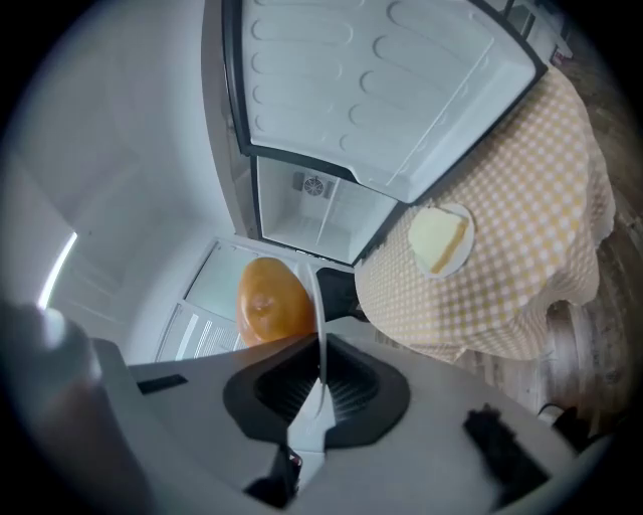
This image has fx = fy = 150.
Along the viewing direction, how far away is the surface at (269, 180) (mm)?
approx. 466 millimetres
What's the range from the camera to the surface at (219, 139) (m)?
approx. 1.01 metres
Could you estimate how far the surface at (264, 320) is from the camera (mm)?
approx. 106 millimetres
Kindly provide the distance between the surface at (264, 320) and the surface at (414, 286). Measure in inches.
approx. 13 inches
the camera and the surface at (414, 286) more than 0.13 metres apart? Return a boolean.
true
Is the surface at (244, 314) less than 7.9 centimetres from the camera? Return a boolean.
false
